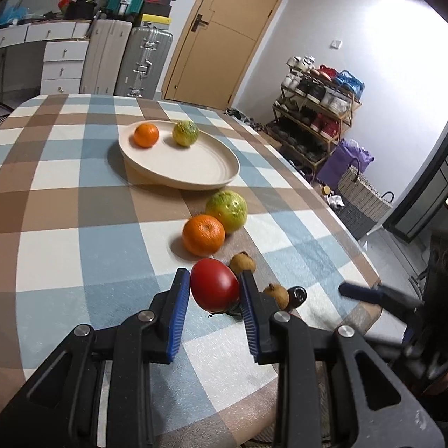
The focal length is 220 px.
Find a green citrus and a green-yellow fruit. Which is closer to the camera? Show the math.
Green citrus: at (186, 133), depth ≈ 34.4 cm
Green-yellow fruit: at (228, 210), depth ≈ 22.4 cm
Depths: 22.4 < 34.4
Closer: green-yellow fruit
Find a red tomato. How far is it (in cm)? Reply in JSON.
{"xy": [215, 289], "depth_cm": 11.6}
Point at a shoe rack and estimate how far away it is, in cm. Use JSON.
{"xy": [318, 107], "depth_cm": 142.9}
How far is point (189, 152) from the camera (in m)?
0.36
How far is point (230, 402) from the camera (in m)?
0.12
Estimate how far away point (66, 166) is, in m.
0.23
